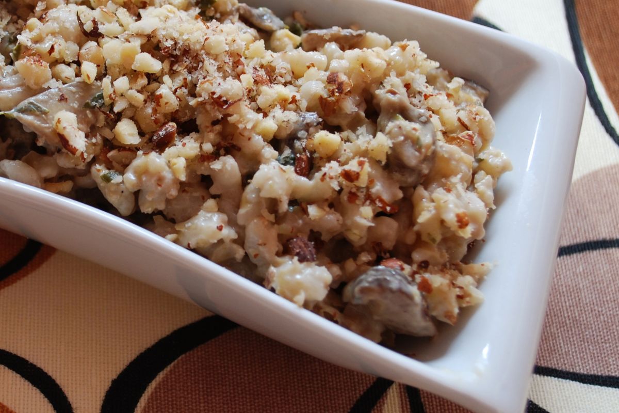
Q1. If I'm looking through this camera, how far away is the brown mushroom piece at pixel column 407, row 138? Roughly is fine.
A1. 244 millimetres

